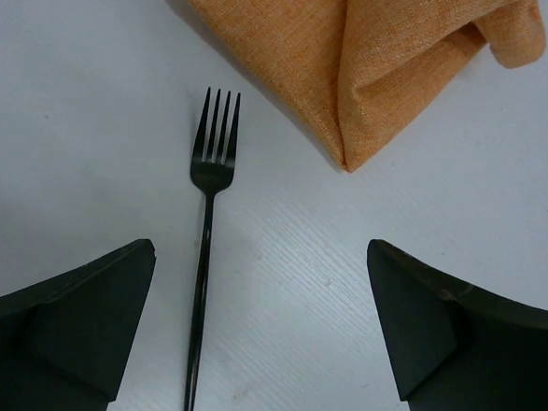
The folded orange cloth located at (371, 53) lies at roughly 20.6 cm from the camera.
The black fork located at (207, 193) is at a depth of 22.4 cm.
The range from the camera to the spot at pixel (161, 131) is 22.3 cm.
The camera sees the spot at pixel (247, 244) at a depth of 23.0 cm.
